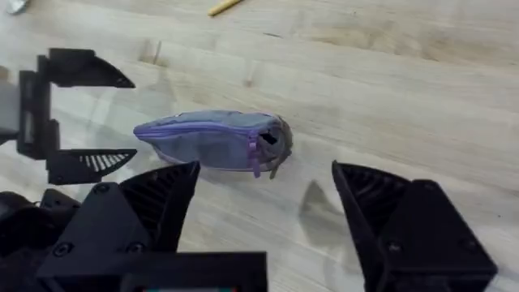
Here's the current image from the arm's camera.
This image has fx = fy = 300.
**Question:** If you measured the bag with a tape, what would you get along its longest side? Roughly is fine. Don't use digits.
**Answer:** two hundred fifteen millimetres

